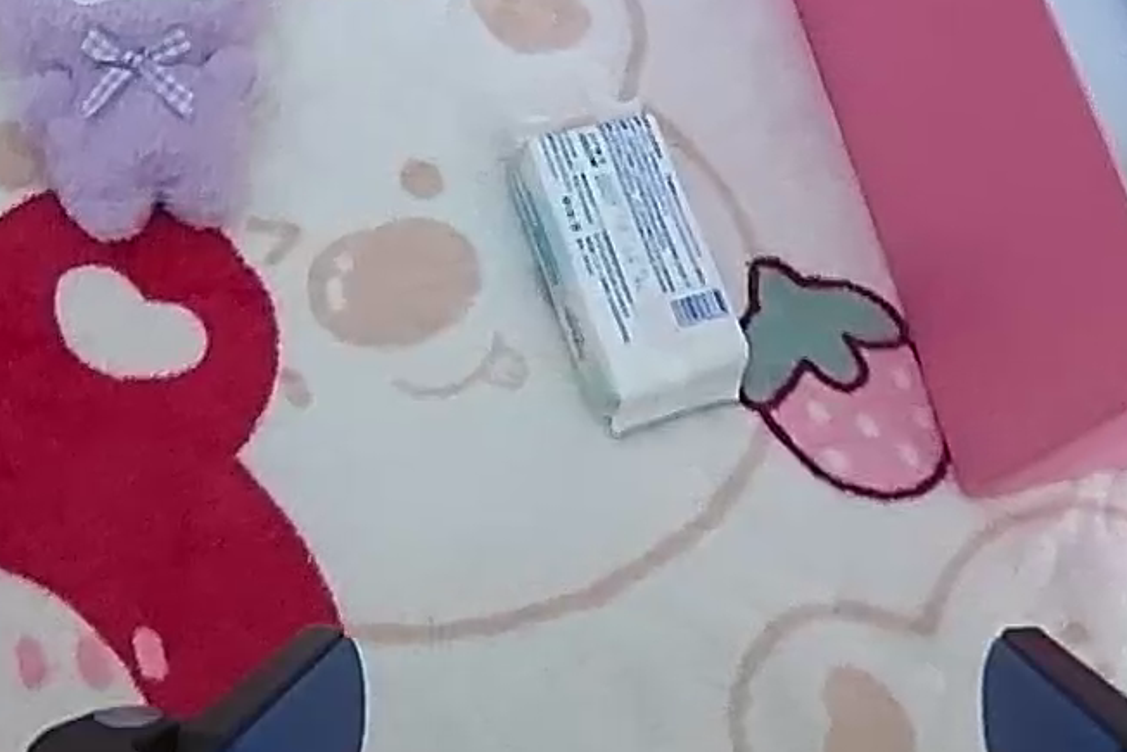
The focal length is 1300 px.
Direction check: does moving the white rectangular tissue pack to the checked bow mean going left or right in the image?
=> left
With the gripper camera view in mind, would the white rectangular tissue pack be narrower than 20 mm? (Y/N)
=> N
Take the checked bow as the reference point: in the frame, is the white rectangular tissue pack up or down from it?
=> down
